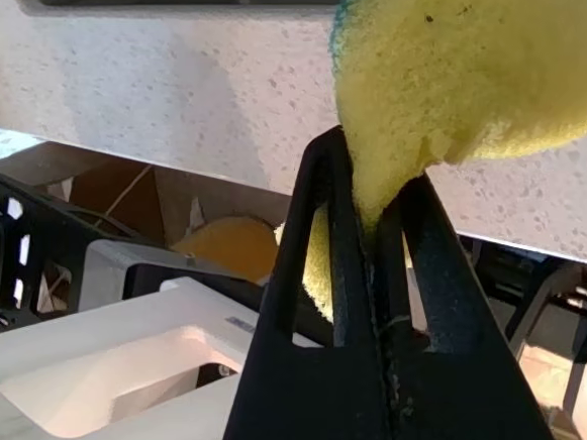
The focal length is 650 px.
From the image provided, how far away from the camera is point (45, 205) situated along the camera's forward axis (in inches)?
23.94

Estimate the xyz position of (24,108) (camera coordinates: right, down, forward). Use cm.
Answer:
(-21.5, -9.0, 52.0)

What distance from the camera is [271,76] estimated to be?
0.342 meters

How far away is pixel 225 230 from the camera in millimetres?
1672

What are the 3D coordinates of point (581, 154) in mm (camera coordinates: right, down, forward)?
(114, -26, 257)

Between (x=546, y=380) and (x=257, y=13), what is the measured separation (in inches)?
40.34

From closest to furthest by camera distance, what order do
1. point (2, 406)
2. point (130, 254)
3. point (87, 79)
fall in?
point (2, 406), point (87, 79), point (130, 254)

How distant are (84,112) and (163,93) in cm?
9.4

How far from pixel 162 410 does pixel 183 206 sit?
1.636 m

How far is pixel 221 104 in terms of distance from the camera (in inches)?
14.74

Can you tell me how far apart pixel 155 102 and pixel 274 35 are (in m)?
0.114

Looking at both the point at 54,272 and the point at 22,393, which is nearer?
the point at 22,393

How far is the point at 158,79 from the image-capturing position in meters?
0.401

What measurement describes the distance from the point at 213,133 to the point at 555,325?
0.943 metres

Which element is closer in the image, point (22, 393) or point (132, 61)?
point (22, 393)

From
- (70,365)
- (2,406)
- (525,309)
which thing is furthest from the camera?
(525,309)

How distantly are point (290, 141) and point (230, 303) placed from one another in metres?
0.180

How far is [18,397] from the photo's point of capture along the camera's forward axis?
33.5cm

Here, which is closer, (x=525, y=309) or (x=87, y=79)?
(x=87, y=79)

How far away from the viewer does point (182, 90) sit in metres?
0.391

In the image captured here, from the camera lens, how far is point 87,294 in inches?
22.05

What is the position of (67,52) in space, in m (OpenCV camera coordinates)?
(-0.159, -0.117, 0.453)

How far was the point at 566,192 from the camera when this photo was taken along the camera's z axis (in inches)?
10.51
